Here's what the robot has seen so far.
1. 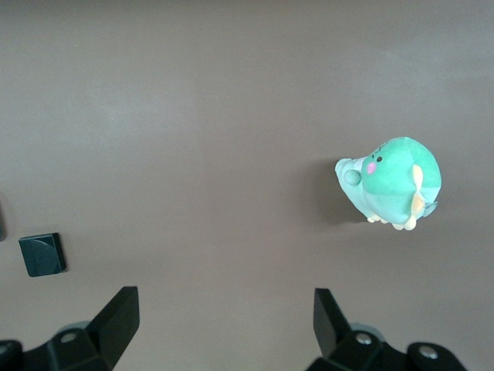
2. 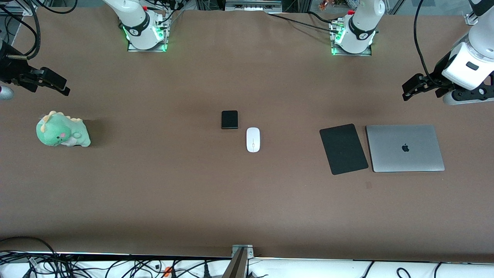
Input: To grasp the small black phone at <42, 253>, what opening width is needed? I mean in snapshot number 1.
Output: about 7.8 centimetres
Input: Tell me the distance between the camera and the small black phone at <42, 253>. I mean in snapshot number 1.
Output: about 60.5 centimetres
